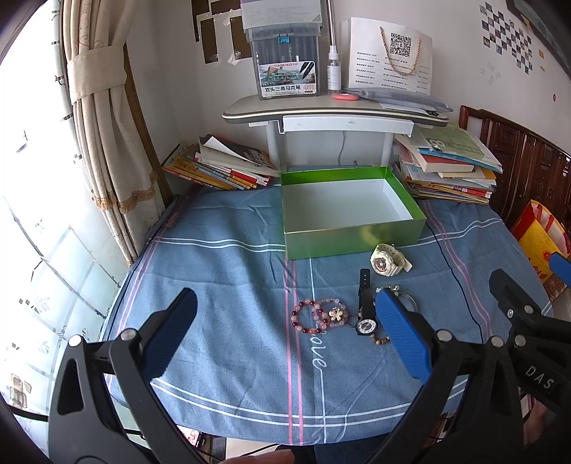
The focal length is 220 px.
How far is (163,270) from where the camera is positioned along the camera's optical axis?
0.41 m

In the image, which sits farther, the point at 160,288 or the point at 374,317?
the point at 160,288

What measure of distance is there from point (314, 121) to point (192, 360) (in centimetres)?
43.3

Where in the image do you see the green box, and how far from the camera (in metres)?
(353,235), 0.368 metres

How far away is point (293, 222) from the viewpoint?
477mm

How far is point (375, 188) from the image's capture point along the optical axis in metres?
0.54

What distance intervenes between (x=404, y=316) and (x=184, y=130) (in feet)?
2.42

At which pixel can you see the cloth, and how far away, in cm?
[221,257], 42.6 cm

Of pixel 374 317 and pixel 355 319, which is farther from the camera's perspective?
pixel 355 319

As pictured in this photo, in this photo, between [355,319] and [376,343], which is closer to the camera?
[376,343]

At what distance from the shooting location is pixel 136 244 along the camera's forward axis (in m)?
0.43

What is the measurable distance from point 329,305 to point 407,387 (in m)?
0.19

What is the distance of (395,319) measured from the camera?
0.08 m

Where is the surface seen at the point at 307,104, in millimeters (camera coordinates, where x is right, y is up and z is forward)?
(40, 226, 360)

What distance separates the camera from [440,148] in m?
0.38

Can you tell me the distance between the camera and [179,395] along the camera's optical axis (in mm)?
223

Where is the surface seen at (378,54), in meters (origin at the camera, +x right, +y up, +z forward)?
(0.216, 0.398, 0.356)

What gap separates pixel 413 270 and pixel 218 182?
525mm

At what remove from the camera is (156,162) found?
48.0 centimetres
